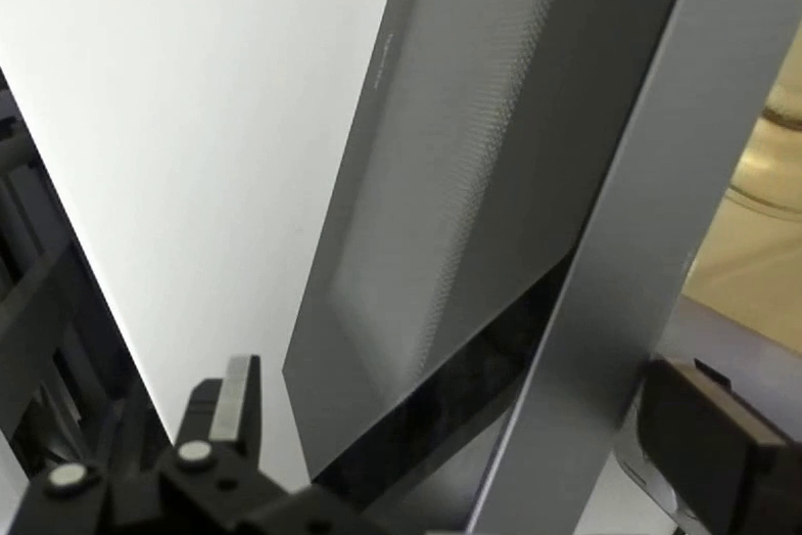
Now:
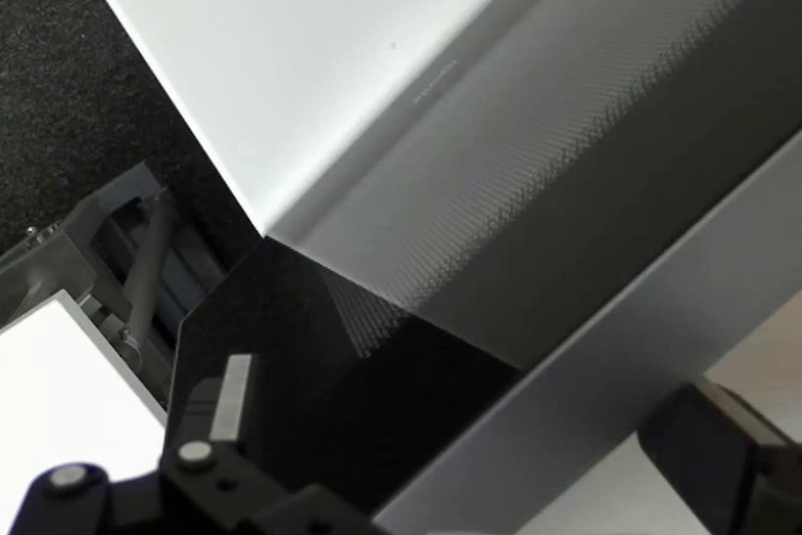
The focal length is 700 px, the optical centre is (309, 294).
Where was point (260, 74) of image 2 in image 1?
out of view
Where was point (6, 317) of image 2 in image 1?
out of view
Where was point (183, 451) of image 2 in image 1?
on the gripper
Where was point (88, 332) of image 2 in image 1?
out of view
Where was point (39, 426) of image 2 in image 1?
out of view
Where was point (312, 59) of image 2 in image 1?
out of view
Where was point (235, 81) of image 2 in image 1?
out of view
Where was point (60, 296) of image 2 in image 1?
out of view
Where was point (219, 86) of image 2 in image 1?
out of view
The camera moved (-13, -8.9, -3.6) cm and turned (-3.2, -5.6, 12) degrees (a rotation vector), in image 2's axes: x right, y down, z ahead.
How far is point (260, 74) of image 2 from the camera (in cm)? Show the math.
Same point in image 1: out of view, so can't triangulate
Depth: about 36.1 cm
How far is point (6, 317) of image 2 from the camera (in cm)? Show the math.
Same point in image 1: out of view, so can't triangulate
Depth: about 94.5 cm
